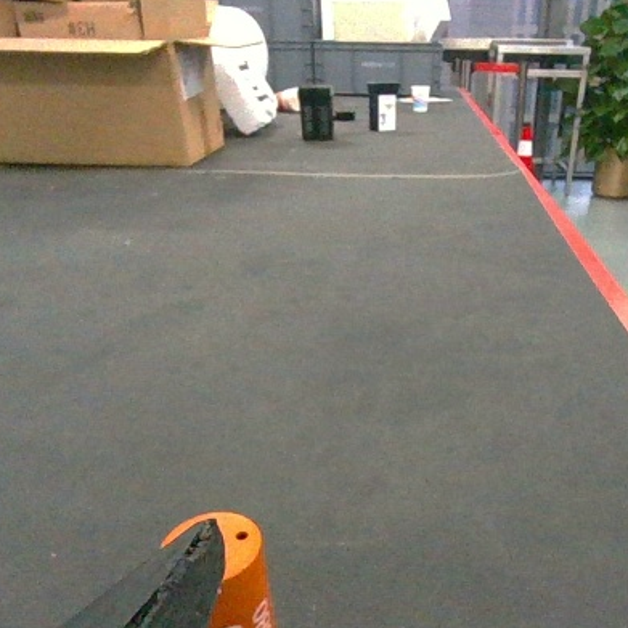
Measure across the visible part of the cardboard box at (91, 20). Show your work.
True size ~ 26.0 cm
Opposite edges: (16, 19), (140, 21)
Apparent size = sqrt((140 - 16)**2 + (21 - 19)**2) = 124 px
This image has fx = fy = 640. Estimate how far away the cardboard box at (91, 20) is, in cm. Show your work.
Depth = focal length * true size / apparent size = 640 * 26.0 / 124 = 134.2 cm
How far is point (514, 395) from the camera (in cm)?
56.8
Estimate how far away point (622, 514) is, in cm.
42.9
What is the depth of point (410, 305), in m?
0.745
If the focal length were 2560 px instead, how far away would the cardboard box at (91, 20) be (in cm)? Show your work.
Depth = focal length * true size / apparent size = 2560 * 26.0 / 124 = 536.8 cm
